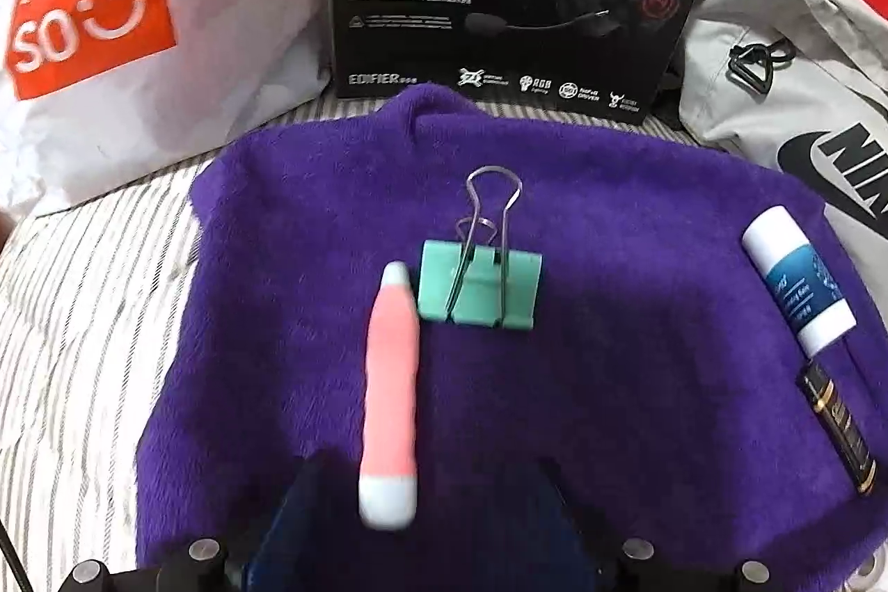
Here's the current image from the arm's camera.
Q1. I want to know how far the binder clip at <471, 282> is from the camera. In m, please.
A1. It's about 0.145 m away.

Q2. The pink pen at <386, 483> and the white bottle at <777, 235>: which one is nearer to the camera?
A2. Closer: the pink pen

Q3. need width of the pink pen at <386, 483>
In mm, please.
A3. I'd put it at 15 mm.

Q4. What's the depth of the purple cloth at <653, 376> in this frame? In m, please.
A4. Estimated at 0.147 m.

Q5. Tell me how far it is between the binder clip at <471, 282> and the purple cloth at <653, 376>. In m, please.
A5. Somewhere around 0.079 m.

